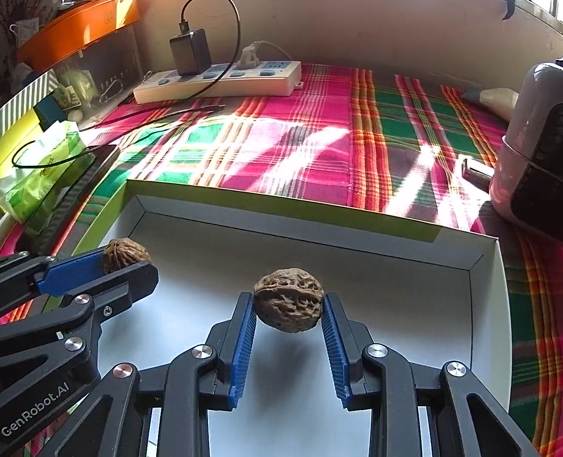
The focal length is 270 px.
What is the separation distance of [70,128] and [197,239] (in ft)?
0.861

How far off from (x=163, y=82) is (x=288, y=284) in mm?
366

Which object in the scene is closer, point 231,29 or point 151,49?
point 231,29

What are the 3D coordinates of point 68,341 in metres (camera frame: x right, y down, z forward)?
(-0.070, 0.036, 0.061)

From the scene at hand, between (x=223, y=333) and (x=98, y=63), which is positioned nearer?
(x=223, y=333)

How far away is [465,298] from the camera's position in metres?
0.127

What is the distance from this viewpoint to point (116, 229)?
163 mm

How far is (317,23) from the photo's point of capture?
1.116ft

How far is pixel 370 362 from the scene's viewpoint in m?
0.072

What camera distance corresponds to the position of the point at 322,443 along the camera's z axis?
0.093m

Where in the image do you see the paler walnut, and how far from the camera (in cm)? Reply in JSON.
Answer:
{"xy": [289, 298], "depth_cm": 10.6}

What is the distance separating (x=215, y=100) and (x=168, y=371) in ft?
1.047

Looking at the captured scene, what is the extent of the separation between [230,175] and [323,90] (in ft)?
0.616

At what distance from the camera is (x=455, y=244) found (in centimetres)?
12.4

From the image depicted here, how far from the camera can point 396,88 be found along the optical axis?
30.8 cm

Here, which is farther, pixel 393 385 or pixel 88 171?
pixel 88 171

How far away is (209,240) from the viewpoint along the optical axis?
0.555 feet

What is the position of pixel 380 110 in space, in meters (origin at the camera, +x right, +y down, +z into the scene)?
(0.112, -0.134, 0.267)
